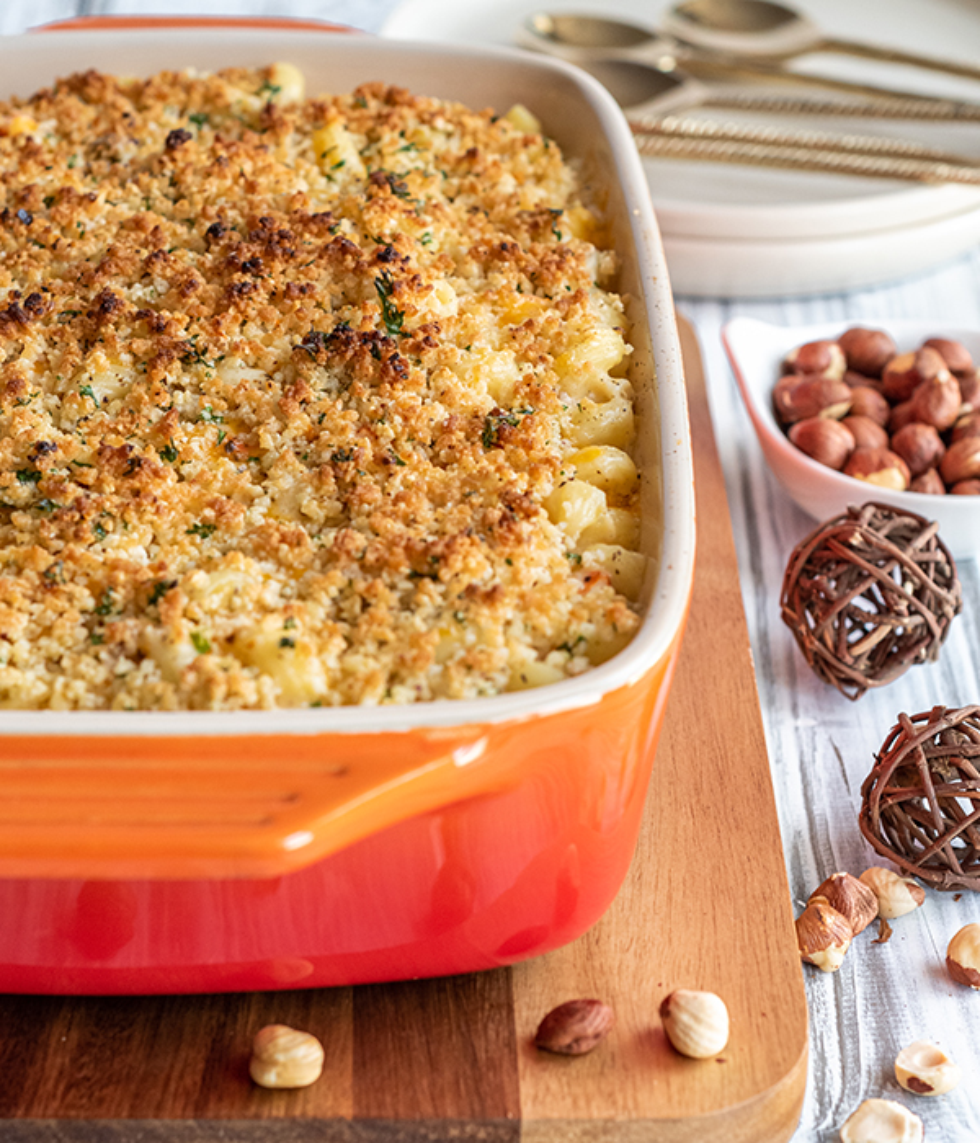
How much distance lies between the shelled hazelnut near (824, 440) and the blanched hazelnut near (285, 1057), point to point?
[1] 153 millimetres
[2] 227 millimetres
2
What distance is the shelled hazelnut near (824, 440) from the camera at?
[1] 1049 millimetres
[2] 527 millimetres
2
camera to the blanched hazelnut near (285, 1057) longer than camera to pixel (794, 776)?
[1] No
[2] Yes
1
